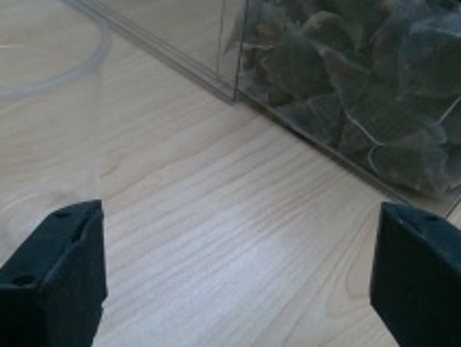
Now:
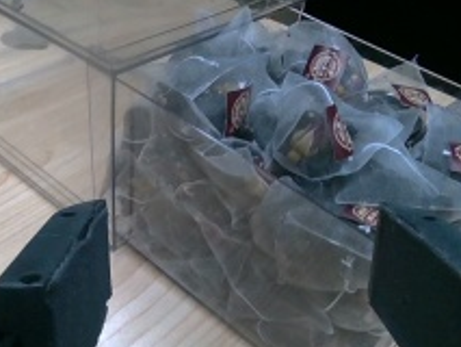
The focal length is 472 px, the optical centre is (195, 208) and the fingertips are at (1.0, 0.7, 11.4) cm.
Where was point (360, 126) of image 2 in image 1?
out of view
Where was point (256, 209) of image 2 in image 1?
[381, 29]
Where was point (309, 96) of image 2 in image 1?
out of view
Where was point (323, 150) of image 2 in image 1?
out of view
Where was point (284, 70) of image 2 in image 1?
out of view
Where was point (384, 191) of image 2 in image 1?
out of view
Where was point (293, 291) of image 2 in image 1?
[410, 106]
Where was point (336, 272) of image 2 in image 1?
[458, 68]
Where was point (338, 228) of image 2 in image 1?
out of view
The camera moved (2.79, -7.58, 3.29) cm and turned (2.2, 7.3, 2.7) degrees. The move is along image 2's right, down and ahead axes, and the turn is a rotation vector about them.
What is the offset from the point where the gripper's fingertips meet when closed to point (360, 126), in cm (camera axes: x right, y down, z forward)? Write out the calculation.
Same point in image 1: out of view, so can't triangulate
Estimated depth ≈ 18.7 cm
Right of the camera = (x - centre x) · depth / focal length = (360 - 195) · 18.7 / 472 = 6.5 cm
Down from the camera = (y - centre y) · depth / focal length = (126 - 208) · 18.7 / 472 = -3.2 cm
Offset = (right, down, depth) - fingertips = (6.5, -3.2, 18.7) - (1.0, 0.7, 11.4) = (5.5, -3.9, 7.3) cm
Between the fingers? no
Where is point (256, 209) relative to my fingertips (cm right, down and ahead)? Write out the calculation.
Same point in image 1: (381, 29)
Lens distortion: small
Corrected for the turn = (381, 29) rotated by (-2.2, -7.3, -2.7) degrees = (305, 49)
Parallax in y = 49 - 209 = -160 px
Pixels from centre = 49 - 208 = -159 px
Depth = (focal length · move down - pixels from centre · move ahead) / parallax = (472 · (-7.58) - (-159) · 3.29) / (-160) = (-3577.76 - (-523.11)) / (-160) = -3054.65 / (-160) = 19.1 cm
Right of the camera = (x - centre x) · depth / focal length = (256 - 195) · 19.1 / 472 = 2.5 cm
Down from the camera = (y - centre y) · depth / focal length = (209 - 208) · 19.1 / 472 = 0.0 cm
Offset = (right, down, depth) - fingertips = (2.5, 0.0, 19.1) - (1.0, 0.7, 11.4) = (1.5, -0.7, 7.7) cm
Between the fingers? no
